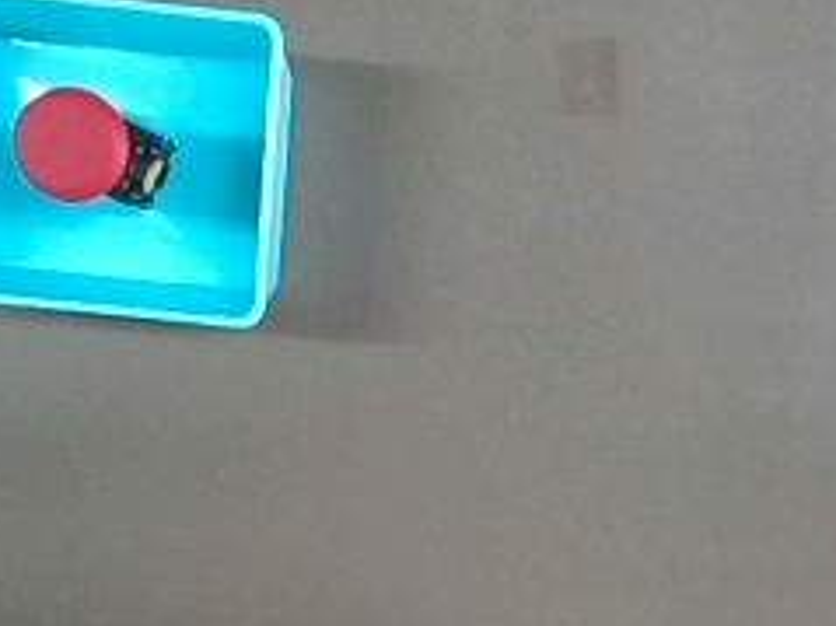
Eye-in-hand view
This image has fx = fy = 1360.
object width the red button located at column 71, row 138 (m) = 0.037
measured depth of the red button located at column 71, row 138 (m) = 0.443
